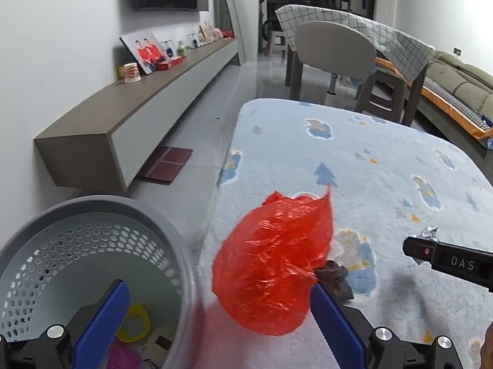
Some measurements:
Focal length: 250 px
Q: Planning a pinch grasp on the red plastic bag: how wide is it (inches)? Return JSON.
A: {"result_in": 2.1}
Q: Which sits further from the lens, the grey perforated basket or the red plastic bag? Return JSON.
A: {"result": "grey perforated basket"}
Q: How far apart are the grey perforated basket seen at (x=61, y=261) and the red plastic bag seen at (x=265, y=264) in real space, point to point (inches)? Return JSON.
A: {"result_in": 11.7}
